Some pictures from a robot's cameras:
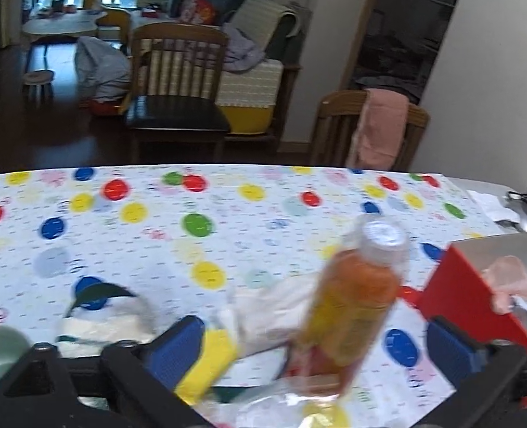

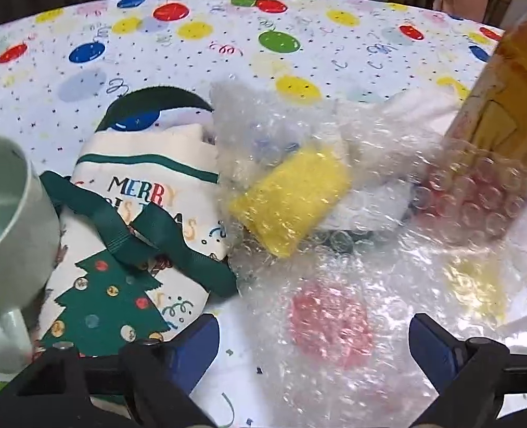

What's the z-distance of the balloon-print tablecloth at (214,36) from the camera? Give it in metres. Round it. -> The balloon-print tablecloth at (214,36) sits about 0.37 m away.
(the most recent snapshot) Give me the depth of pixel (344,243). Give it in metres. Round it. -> Roughly 0.22 m from the viewpoint.
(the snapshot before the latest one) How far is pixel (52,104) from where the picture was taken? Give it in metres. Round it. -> 2.43 m.
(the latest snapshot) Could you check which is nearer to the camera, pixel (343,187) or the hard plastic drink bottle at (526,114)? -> the hard plastic drink bottle at (526,114)
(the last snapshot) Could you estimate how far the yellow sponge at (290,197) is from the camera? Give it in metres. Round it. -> About 0.21 m from the camera.
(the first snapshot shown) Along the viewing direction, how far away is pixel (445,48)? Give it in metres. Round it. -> About 1.10 m from the camera.
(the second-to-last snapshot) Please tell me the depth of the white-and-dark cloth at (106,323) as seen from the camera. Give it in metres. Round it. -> It's roughly 0.32 m from the lens.
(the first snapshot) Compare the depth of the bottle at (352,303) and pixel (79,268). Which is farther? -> It's pixel (79,268).
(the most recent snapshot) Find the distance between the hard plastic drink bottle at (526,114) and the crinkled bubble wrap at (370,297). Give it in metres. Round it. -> Estimated: 0.13 m.
